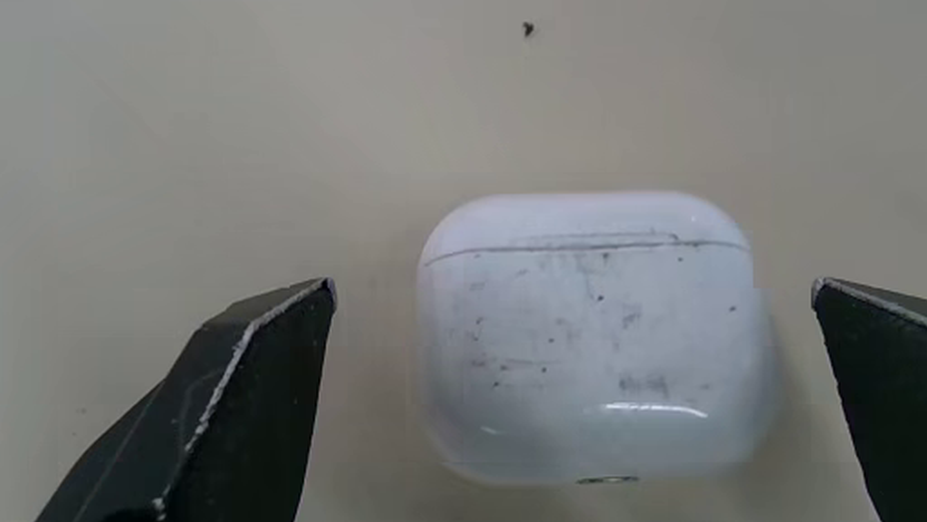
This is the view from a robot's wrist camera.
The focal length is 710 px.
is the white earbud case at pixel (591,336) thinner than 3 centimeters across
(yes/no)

no

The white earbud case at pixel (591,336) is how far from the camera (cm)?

9.5 centimeters

